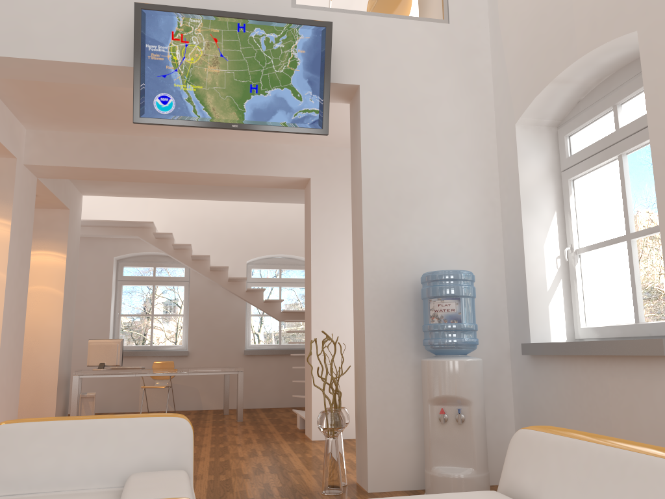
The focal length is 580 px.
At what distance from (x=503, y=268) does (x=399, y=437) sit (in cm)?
150

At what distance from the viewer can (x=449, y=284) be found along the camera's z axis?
12.7 feet

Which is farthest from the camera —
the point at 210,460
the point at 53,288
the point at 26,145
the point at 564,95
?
the point at 53,288

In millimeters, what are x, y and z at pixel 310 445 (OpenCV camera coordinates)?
(-233, 2037, 5991)

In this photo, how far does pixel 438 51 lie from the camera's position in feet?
15.3

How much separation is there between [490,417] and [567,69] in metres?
2.46

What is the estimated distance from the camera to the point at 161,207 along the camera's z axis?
10354 mm

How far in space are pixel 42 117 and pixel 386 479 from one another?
16.2ft

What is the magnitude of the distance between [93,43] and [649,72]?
358 centimetres

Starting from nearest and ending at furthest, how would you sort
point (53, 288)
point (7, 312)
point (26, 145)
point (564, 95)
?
point (564, 95)
point (7, 312)
point (26, 145)
point (53, 288)

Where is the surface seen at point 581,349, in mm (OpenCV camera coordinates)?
(1456, 583, 3368)

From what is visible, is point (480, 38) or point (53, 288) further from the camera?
point (53, 288)

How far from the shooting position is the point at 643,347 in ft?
9.44

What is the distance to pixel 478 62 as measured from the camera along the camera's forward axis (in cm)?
472

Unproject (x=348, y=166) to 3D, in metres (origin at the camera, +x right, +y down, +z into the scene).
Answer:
(0.19, -1.00, 6.95)

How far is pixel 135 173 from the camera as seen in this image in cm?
658

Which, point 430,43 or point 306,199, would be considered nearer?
point 430,43

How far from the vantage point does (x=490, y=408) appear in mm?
4219

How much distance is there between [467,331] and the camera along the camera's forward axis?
12.6 ft

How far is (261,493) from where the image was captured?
3964 mm

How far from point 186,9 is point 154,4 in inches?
8.6

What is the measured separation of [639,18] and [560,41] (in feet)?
2.45
